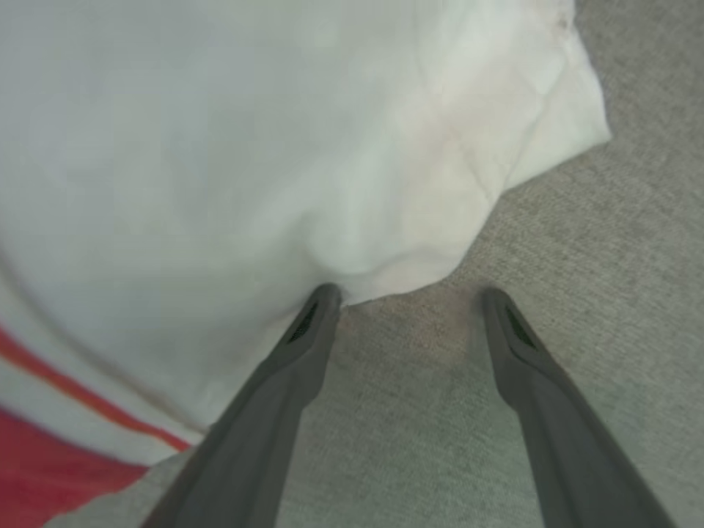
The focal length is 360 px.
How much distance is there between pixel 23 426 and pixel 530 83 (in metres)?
0.164

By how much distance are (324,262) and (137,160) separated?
0.052 meters

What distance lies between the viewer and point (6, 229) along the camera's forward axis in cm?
9.7

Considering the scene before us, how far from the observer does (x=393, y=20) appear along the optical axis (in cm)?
8.4

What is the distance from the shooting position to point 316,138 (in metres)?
0.089

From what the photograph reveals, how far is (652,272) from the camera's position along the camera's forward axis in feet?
0.303

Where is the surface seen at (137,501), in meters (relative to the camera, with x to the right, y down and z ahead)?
(-0.067, 0.074, 0.118)

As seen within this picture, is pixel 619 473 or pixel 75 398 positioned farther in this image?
pixel 75 398

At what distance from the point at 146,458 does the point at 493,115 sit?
0.136m

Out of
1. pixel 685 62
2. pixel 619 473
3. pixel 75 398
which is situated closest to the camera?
pixel 619 473

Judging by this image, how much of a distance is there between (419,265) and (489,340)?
26 millimetres

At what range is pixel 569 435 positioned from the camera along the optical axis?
5.9 centimetres

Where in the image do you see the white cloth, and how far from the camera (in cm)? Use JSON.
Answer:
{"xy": [219, 147], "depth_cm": 9.2}

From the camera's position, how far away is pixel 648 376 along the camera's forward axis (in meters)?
0.098

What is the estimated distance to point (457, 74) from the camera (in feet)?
0.285

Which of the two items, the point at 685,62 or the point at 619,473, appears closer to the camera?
the point at 619,473

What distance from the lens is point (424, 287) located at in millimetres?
96

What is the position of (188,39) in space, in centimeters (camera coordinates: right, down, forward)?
(-3.8, -5.2, 8.7)
